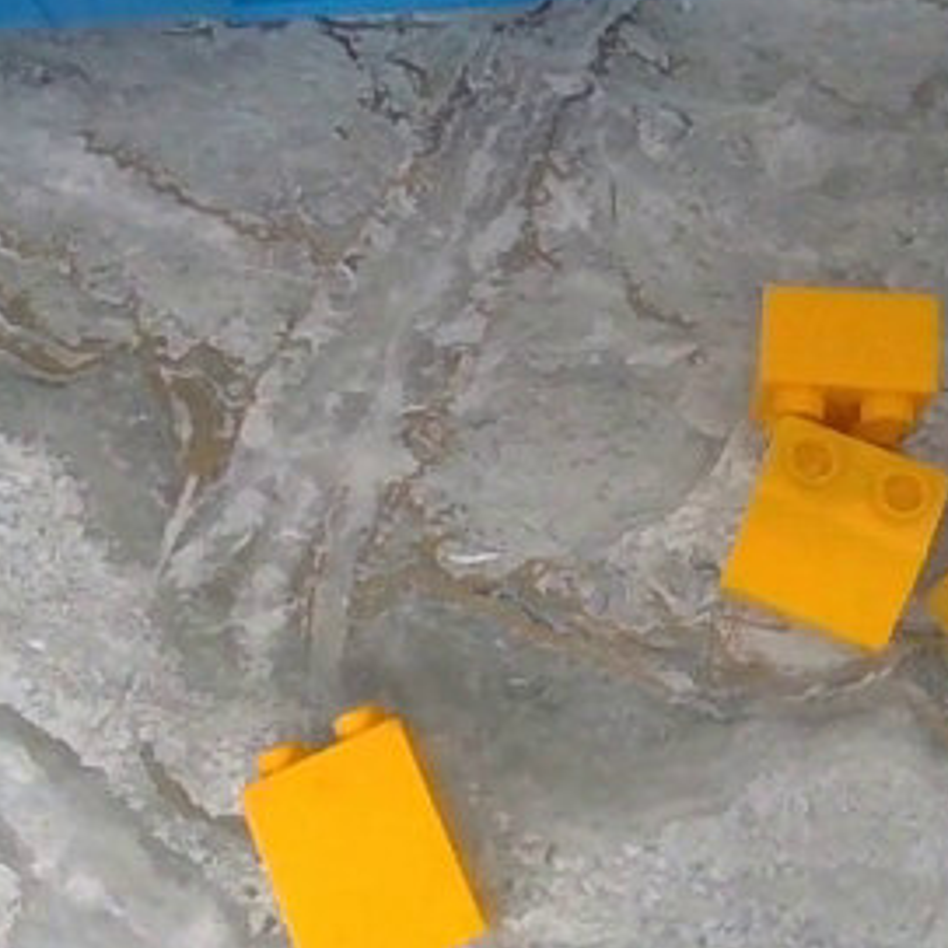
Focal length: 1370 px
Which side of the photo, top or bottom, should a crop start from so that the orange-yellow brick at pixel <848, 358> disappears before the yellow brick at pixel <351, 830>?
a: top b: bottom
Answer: a
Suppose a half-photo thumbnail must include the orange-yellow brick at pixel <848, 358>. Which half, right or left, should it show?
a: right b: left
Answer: a
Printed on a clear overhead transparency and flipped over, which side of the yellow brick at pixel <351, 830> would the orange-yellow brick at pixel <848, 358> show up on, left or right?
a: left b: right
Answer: a
